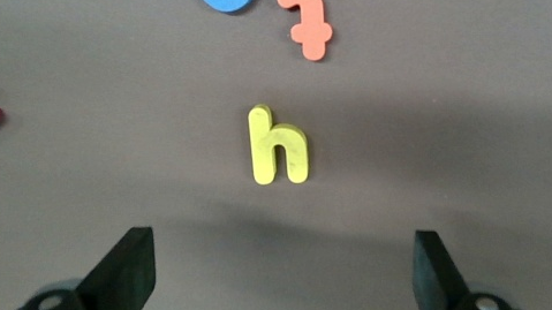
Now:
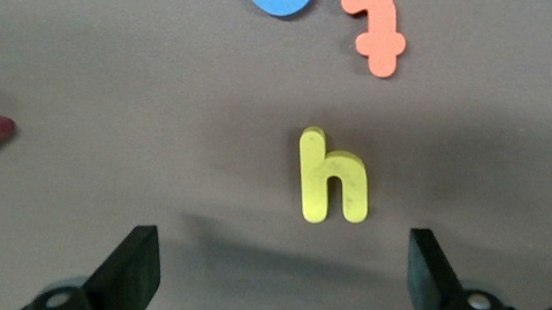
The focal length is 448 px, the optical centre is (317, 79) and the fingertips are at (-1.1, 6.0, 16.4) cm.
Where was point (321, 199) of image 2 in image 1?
[269, 164]
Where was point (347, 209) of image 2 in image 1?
[291, 171]
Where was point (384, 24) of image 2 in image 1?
[314, 16]
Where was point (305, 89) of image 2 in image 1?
[252, 72]
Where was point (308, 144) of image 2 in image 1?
[255, 119]
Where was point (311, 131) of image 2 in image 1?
[258, 108]
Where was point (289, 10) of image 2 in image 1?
[234, 7]
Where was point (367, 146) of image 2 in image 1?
[305, 118]
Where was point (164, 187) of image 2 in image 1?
[137, 161]
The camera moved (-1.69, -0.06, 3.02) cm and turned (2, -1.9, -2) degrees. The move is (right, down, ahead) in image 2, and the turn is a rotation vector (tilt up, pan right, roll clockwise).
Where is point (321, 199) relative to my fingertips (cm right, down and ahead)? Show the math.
Same point in image 1: (269, 164)
Lens distortion: small
With the camera's turn undone = (269, 164) rotated by (-2, 1.9, 2) degrees = (280, 179)
Shift in x = 280 - 321 = -41 px
Pixels from centre = 280 - 317 = -37 px
Depth = (focal length * move right - pixels from centre * move ahead) / shift = (448 * (-1.69) - (-37) * 3.02) / (-41) = (-757.12 - (-111.74)) / (-41) = -645.38 / (-41) = 15.7 cm
Right of the camera = (x - centre x) * depth / focal length = (321 - 317) * 15.7 / 448 = 0.1 cm
Down from the camera = (y - centre y) * depth / focal length = (199 - 79) * 15.7 / 448 = 4.2 cm
Offset = (right, down, depth) - fingertips = (0.1, 4.2, 15.7) - (-1.1, 6.0, 16.4) = (1.2, -1.8, -0.7) cm
Is that point where the fingertips would close? maybe
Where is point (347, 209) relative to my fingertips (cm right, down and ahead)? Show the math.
Same point in image 1: (291, 171)
Lens distortion: small
With the camera's turn undone = (291, 171) rotated by (-2, 1.9, 2) degrees = (302, 187)
Shift in x = 302 - 347 = -45 px
Pixels from centre = 302 - 317 = -15 px
Depth = (focal length * move right - pixels from centre * move ahead) / shift = (448 * (-1.69) - (-15) * 3.02) / (-45) = (-757.12 - (-45.3)) / (-45) = -711.82 / (-45) = 15.8 cm
Right of the camera = (x - centre x) * depth / focal length = (347 - 317) * 15.8 / 448 = 1.1 cm
Down from the camera = (y - centre y) * depth / focal length = (209 - 79) * 15.8 / 448 = 4.6 cm
Offset = (right, down, depth) - fingertips = (1.1, 4.6, 15.8) - (-1.1, 6.0, 16.4) = (2.2, -1.4, -0.6) cm
Is that point where the fingertips would close? maybe
